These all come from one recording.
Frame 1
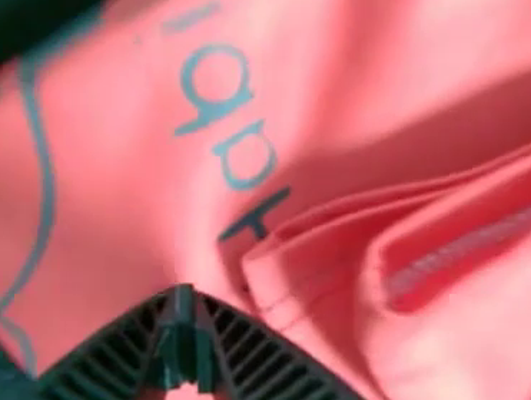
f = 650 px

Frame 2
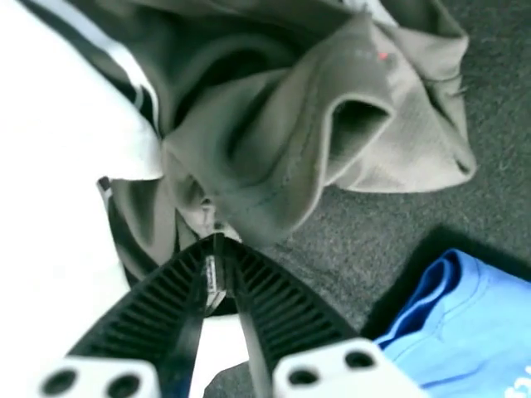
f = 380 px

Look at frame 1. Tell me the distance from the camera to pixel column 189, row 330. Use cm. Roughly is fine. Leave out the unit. 12
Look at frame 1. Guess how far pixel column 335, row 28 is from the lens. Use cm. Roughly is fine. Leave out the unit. 14
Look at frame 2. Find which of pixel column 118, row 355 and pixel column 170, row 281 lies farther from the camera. pixel column 170, row 281
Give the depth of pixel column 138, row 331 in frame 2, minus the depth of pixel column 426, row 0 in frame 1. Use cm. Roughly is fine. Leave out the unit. -6
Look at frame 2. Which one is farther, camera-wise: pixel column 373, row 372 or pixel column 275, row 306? pixel column 275, row 306
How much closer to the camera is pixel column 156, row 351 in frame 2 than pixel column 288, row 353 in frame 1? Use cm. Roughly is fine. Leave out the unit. 2
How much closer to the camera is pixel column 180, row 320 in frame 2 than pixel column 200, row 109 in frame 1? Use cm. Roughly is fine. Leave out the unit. 5
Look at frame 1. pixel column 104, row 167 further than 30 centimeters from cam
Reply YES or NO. NO
